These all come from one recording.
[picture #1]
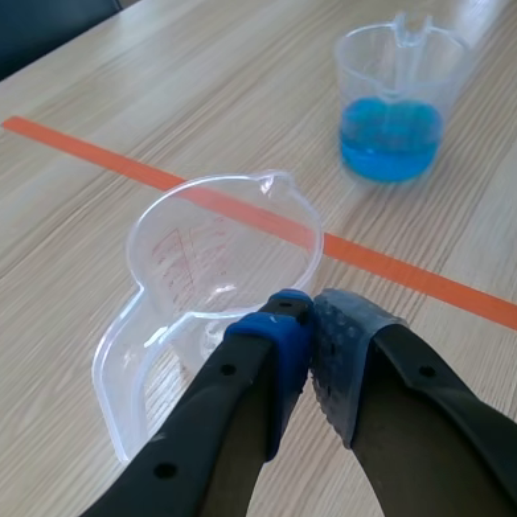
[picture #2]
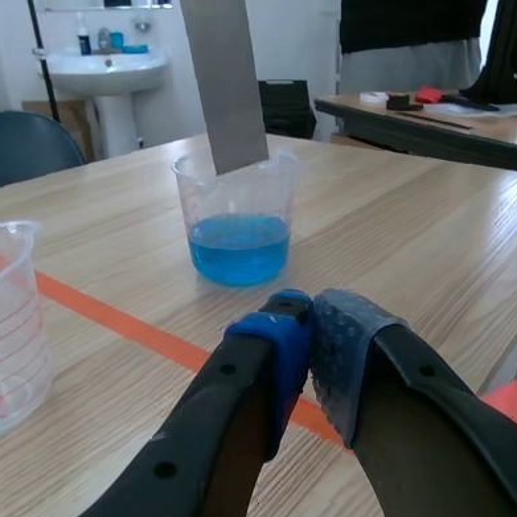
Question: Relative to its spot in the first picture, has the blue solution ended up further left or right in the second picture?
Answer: left

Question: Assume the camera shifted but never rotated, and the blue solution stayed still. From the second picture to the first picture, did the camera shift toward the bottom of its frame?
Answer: yes

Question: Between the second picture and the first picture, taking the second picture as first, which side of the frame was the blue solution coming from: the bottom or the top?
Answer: the bottom

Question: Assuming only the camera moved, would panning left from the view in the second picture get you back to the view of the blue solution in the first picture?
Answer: yes

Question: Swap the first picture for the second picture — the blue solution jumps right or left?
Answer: left

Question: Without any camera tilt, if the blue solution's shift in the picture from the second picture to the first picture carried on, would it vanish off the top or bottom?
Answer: top

